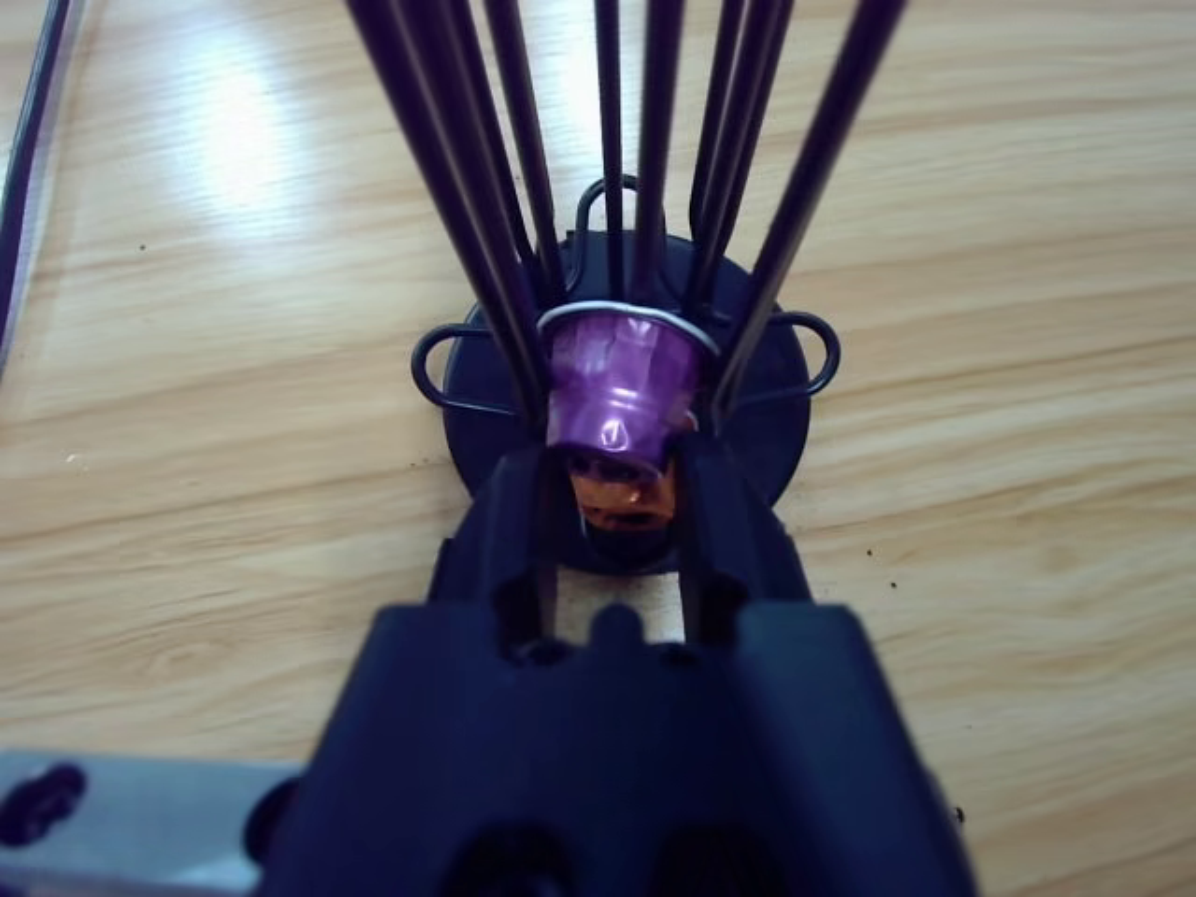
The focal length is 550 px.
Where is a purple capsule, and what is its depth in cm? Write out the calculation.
Pixel: (626, 376)
Endpoints: (594, 455), (637, 308)
Size in pixels = √((637 - 594)² + (455 - 308)²) = 153 px
Real size ≈ 2.9 cm
Distance from the camera = focal length × real size / size in pixels = 550 × 2.9 / 153 = 10.4 cm
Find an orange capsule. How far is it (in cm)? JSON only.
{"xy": [626, 477], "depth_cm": 10.5}
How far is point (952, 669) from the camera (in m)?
0.157
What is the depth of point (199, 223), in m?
0.190
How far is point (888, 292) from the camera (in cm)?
18.7
